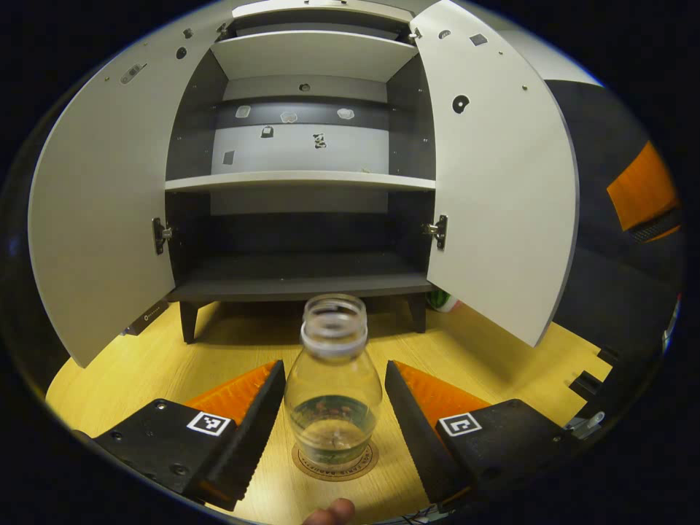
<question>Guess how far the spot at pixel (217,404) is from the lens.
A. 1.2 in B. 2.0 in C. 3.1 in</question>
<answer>C.</answer>
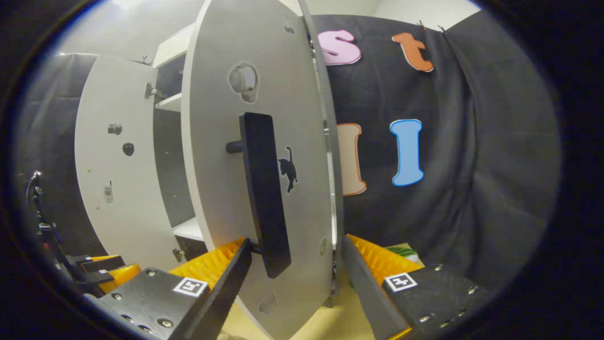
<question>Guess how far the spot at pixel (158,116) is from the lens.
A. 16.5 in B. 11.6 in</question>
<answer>A.</answer>
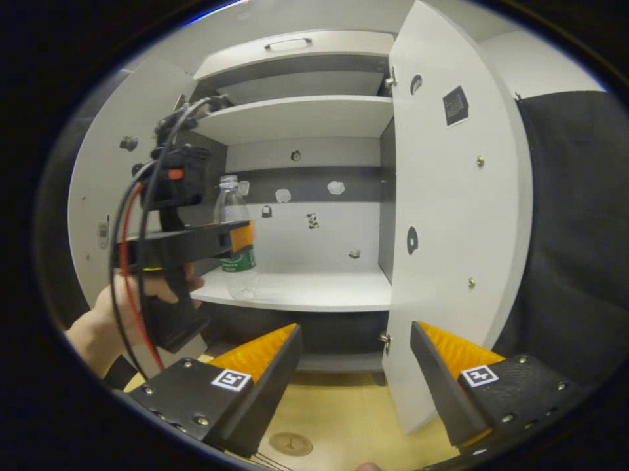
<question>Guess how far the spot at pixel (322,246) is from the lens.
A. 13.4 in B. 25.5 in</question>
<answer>B.</answer>
